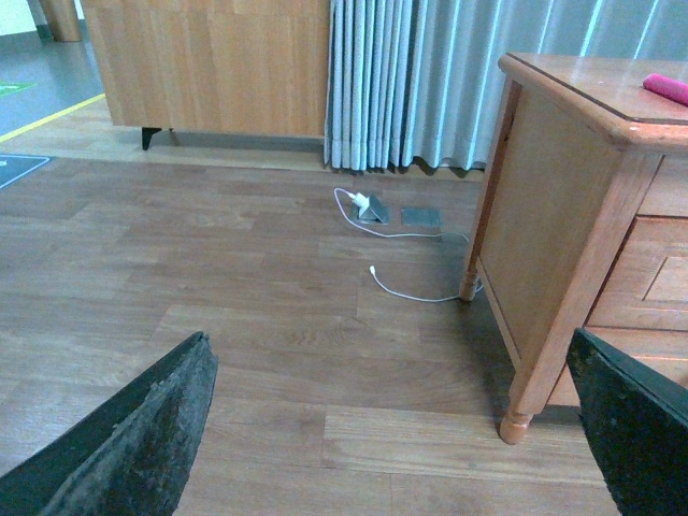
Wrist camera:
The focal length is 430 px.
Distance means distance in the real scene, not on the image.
As the crow flies, point <359, 323> to point <476, 392> is 27.8 cm.
As the crow flies, point <400, 261> to point <345, 117> is 62.2 cm.
As the crow flies, point <61, 259> to point <377, 158> is 105.0 cm.
Point <377, 158> lies at roughly 158.3 cm from the camera.
The scene depth at point <476, 392> is 78.0 cm.
The camera sees point <233, 249> at a depth of 113.3 cm.
The camera is separated from point <345, 117> by 147.4 cm.
